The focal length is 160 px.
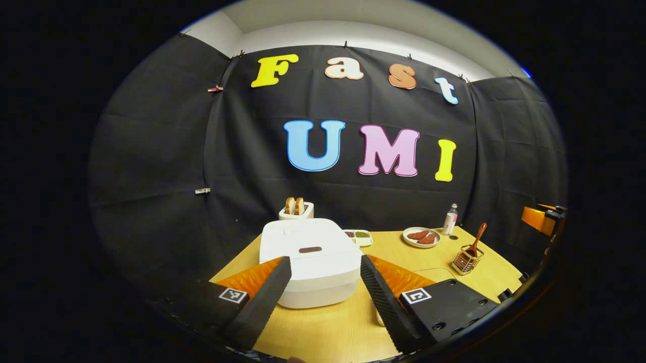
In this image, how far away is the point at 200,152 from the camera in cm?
71.8

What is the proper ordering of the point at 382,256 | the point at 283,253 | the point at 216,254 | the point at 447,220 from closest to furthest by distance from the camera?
the point at 283,253 < the point at 382,256 < the point at 447,220 < the point at 216,254

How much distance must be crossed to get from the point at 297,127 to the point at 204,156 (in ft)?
1.943

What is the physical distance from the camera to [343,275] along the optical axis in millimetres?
250

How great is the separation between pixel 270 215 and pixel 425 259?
85.1 cm

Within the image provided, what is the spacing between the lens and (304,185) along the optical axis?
881 millimetres

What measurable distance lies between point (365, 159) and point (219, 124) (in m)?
0.911

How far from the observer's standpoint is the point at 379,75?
2.557 feet

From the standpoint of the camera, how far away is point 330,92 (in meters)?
0.804

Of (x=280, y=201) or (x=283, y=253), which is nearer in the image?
(x=283, y=253)

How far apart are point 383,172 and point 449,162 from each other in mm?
518

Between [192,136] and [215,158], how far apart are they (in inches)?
8.78

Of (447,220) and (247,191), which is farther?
(247,191)

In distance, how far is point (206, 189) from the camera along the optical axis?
2.498 ft

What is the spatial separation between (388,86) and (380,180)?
69.7 centimetres

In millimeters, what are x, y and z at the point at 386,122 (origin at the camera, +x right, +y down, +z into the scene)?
(365, -411, 818)

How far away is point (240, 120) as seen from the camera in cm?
79.1

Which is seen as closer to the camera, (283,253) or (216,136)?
(283,253)

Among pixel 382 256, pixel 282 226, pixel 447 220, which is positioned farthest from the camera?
pixel 447 220

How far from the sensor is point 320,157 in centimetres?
85.2

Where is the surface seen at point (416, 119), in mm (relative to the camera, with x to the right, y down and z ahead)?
(579, -461, 809)

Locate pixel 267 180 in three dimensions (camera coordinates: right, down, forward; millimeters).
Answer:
(-309, -26, 862)

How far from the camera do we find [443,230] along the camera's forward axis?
682mm
